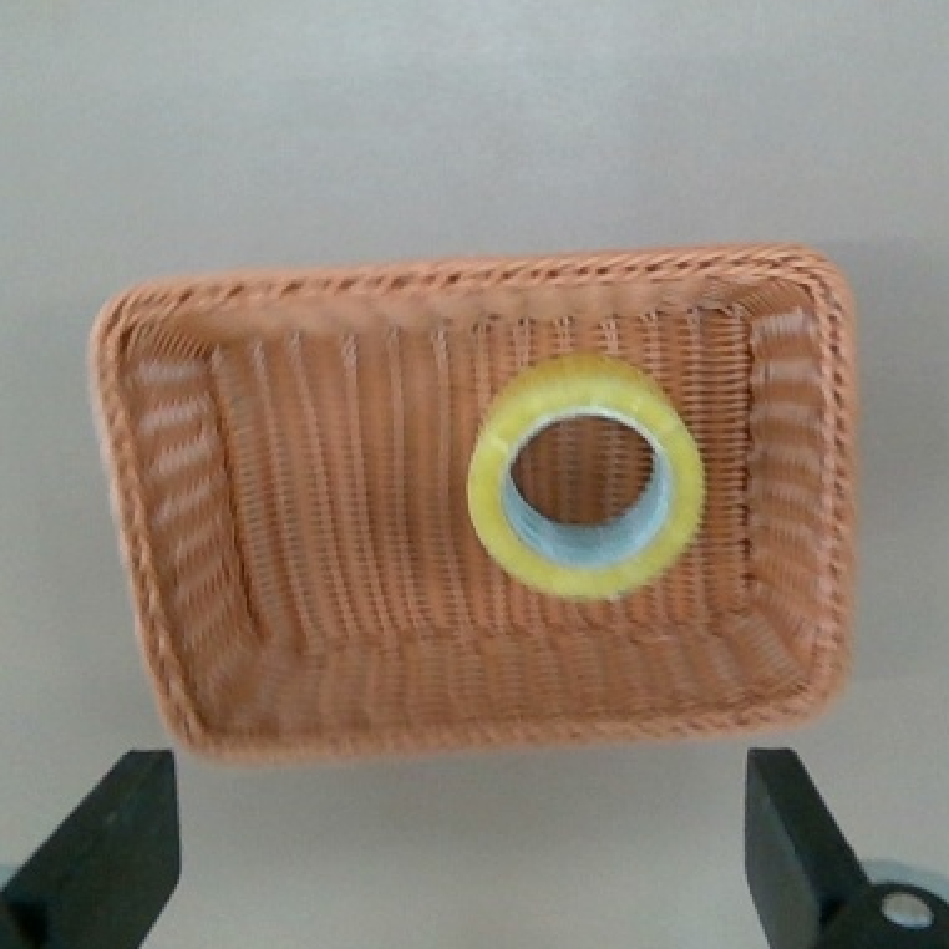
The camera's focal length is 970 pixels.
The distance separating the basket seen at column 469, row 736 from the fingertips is 13 inches.
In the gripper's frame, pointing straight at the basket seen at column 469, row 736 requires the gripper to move down.
